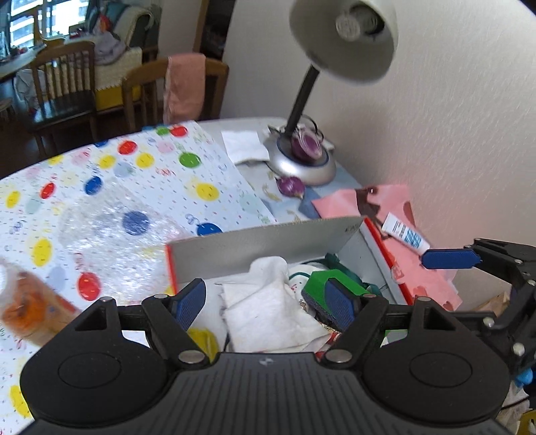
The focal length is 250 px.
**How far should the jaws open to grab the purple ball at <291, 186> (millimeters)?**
about 53 mm

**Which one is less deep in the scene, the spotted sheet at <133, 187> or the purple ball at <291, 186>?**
the spotted sheet

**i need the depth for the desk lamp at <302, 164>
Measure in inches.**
about 19.7 in

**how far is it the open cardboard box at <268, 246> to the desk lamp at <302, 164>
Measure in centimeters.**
about 24.7 cm

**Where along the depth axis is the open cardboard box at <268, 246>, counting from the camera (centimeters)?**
about 31.5 cm

